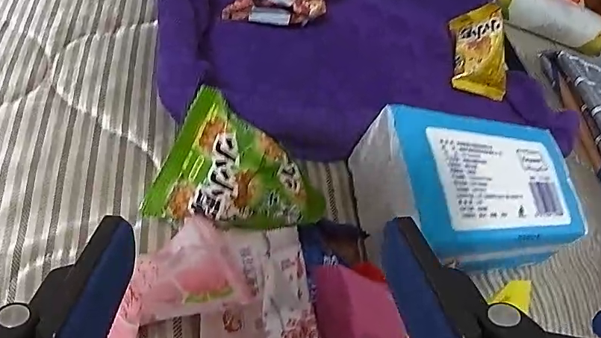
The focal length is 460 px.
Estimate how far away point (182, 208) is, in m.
0.225
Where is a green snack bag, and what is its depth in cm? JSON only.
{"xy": [226, 172], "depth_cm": 21.6}
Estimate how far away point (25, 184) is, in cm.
21.7
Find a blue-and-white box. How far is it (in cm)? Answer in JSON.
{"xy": [487, 189], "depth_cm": 23.6}
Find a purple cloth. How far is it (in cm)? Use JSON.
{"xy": [313, 84], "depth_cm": 32.5}
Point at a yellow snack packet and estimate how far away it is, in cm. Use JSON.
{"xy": [479, 41], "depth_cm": 37.5}
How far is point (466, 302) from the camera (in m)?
0.077
